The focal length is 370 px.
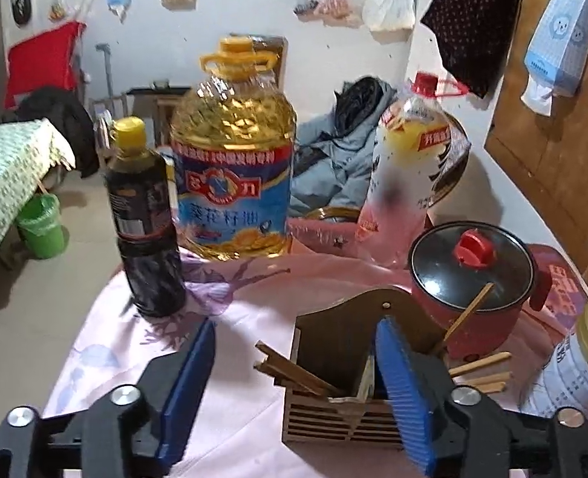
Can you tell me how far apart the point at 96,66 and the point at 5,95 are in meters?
0.795

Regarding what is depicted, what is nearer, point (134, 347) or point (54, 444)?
point (54, 444)

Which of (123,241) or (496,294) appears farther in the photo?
(123,241)

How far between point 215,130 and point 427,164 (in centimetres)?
27.1

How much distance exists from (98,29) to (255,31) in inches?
44.81

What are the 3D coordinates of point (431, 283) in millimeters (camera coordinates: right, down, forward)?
(162, 53, 418)

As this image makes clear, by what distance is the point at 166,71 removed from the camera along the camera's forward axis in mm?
2273

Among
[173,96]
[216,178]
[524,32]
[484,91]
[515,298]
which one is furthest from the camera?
[173,96]

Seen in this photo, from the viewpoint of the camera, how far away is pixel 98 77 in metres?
2.265

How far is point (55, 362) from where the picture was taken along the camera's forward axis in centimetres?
115.1

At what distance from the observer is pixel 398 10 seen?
1895mm

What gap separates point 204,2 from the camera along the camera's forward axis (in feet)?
6.504

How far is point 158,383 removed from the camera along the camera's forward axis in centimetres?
8.6

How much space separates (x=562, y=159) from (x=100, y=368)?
102.6 cm

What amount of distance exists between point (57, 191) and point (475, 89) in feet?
7.665

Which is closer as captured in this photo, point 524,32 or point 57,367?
point 524,32

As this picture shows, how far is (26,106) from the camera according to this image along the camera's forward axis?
1785 mm

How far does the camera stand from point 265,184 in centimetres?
46.8

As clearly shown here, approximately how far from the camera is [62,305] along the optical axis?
1.364m

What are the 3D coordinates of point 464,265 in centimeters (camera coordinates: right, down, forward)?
(20.5, 3.2, 41.5)

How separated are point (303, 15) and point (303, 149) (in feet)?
4.702

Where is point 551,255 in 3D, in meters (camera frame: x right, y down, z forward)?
(0.548, 0.037, 0.657)

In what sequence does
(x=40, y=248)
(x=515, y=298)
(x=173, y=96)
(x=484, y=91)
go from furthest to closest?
(x=173, y=96) → (x=40, y=248) → (x=484, y=91) → (x=515, y=298)
